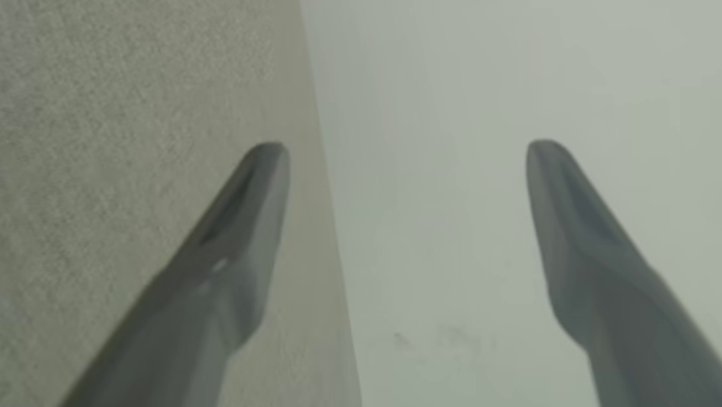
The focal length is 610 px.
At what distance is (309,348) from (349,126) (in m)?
0.363

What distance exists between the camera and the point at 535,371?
97.9cm

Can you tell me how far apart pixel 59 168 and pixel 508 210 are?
656 millimetres

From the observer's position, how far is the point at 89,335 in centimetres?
20.5

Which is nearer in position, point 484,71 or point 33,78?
point 33,78

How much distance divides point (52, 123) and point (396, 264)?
71.3 cm

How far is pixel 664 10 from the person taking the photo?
573 millimetres

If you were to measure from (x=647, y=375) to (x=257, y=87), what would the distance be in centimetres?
27.3

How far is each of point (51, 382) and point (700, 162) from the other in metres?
0.702

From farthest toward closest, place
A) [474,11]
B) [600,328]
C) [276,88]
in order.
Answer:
1. [474,11]
2. [276,88]
3. [600,328]

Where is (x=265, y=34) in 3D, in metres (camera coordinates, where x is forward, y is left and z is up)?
(0.319, 0.051, 0.090)

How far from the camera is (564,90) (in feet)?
2.140

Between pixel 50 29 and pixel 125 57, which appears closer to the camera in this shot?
pixel 50 29

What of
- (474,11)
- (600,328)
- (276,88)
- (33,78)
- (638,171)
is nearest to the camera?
(600,328)

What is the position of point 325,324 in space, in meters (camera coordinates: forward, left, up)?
(0.457, 0.024, -0.086)

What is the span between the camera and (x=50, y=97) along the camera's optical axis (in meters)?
0.176

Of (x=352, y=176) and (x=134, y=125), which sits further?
(x=352, y=176)

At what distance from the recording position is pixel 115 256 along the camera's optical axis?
0.213 m

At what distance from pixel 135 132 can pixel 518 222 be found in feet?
2.096

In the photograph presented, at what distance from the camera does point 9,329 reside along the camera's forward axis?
0.175 metres

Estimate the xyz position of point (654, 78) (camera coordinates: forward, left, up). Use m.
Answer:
(0.623, -0.322, 0.135)

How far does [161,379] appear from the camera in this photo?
0.071 m

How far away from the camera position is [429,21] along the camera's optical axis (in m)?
0.627
